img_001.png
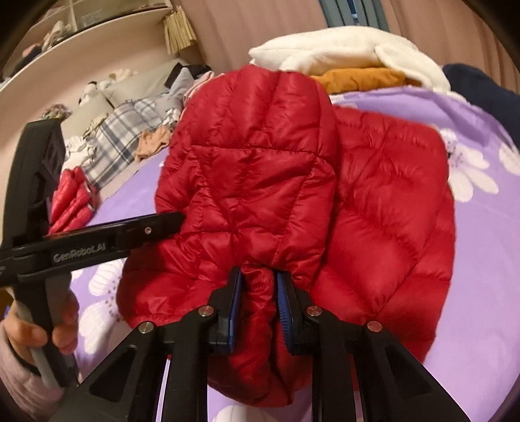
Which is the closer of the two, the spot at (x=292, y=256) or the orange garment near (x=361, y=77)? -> spot at (x=292, y=256)
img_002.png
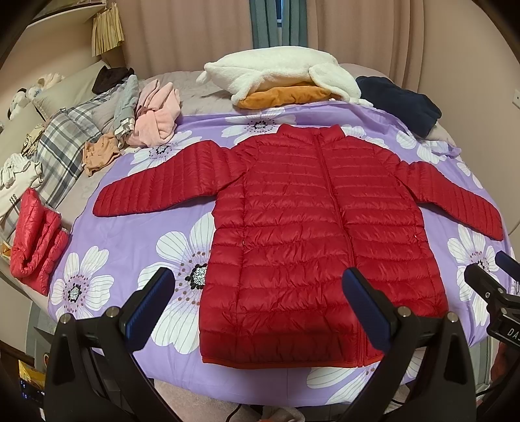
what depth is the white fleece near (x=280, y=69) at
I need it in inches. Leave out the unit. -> 18.7
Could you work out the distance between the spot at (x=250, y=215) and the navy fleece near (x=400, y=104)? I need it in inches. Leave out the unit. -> 22.9
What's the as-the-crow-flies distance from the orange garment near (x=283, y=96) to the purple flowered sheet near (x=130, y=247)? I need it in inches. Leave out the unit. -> 20.9
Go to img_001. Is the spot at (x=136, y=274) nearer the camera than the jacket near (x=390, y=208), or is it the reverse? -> jacket near (x=390, y=208)
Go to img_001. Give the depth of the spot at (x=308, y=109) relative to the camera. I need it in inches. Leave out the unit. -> 4.3
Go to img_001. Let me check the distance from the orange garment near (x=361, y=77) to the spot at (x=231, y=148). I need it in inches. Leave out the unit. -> 14.2
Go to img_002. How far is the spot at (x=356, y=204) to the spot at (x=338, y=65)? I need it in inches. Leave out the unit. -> 22.3
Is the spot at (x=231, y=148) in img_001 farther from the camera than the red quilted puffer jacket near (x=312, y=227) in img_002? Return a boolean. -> False
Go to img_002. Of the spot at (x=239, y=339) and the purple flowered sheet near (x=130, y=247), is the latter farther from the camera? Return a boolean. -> True
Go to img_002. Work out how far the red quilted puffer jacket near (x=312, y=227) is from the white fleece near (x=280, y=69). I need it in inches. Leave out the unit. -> 18.9
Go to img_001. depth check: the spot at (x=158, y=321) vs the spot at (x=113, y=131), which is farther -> spot at (x=113, y=131)
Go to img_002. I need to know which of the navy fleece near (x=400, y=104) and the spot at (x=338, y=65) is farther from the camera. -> spot at (x=338, y=65)
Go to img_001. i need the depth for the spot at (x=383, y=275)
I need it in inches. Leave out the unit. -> 3.5
